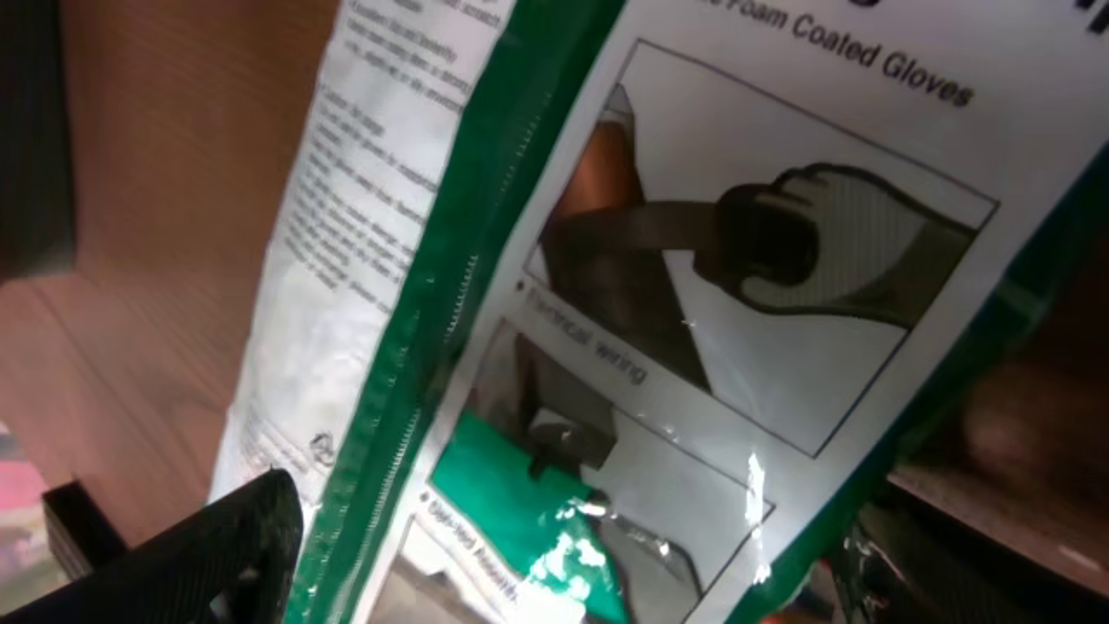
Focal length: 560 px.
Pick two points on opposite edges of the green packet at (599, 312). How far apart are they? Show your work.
Real span ≈ 15.4 cm
Opposite edges: (255, 312), (1042, 312)
Apparent span = 1042 − 255 = 787 px
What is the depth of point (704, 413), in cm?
8.1
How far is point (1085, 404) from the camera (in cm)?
8.4
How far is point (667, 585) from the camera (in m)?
0.087
